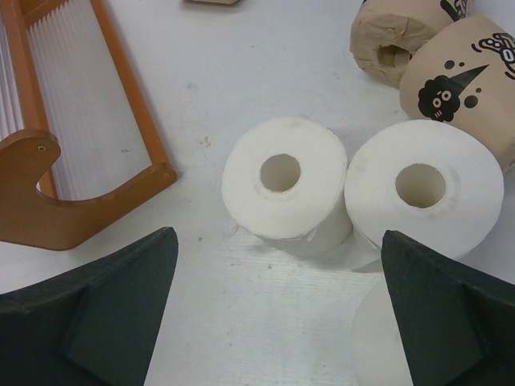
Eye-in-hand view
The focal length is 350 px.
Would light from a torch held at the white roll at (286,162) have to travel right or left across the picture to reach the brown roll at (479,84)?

Right.

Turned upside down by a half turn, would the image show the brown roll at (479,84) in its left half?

Yes.

